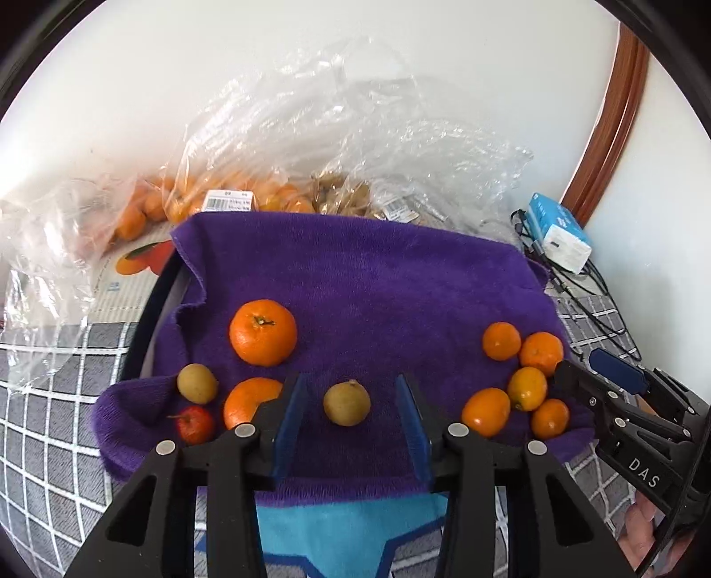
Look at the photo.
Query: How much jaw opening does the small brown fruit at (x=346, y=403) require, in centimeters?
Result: 2.7 centimeters
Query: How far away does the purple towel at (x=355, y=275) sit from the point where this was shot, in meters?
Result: 0.233 meters
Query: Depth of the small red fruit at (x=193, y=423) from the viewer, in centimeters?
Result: 12.2 centimeters
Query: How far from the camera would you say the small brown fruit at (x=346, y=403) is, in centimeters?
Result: 14.2 centimeters
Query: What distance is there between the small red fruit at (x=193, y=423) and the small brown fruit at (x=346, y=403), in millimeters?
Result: 86 millimeters
